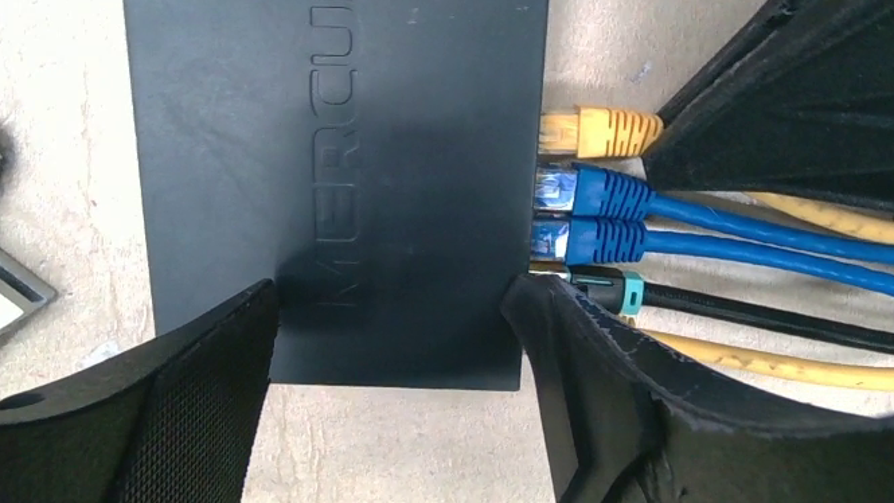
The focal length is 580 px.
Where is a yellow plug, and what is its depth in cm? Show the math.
Location: (601, 132)
Edge pixels: (600, 108), (600, 158)
Apparent size = 158 - 108 = 50 px
Physical size ≈ 1.3 cm
Distance from the camera = focal length · physical size / apparent size = 580 · 1.3 / 50 = 15.1 cm
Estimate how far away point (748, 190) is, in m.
0.14
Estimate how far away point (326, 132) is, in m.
0.14
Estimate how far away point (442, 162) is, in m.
0.14
